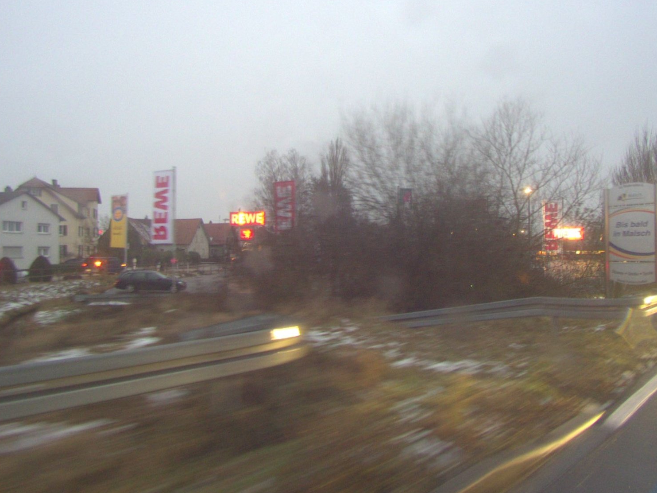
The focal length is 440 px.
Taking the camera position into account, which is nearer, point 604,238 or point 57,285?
point 604,238

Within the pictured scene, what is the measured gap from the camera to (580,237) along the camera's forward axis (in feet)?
41.6

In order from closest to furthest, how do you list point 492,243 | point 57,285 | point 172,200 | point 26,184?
point 492,243 → point 172,200 → point 57,285 → point 26,184

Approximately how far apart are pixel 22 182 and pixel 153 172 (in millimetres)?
52485

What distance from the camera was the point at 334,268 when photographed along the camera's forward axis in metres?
11.9

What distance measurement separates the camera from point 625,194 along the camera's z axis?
10501 millimetres

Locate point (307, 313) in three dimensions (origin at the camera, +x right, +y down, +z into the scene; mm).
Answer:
(-489, 1536, 10454)

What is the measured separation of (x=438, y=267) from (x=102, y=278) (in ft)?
118

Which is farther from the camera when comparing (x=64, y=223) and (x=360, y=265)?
(x=64, y=223)

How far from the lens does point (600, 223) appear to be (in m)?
12.3

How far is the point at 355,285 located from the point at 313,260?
2.77 meters

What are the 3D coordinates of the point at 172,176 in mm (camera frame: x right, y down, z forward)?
(-8754, -3811, 24844)

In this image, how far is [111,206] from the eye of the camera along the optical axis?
115ft

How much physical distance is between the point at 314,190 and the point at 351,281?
3.12 metres

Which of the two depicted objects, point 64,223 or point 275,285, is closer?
point 275,285

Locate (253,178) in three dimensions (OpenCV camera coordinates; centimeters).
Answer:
(-241, -210, 1414)

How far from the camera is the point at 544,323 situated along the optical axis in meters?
9.71

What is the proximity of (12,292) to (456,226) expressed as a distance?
28646 mm

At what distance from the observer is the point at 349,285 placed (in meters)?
11.9

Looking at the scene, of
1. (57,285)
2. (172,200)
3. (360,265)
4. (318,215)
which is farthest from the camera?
(57,285)

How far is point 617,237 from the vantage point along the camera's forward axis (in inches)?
419

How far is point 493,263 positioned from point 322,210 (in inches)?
228

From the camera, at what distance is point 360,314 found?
35.7 feet
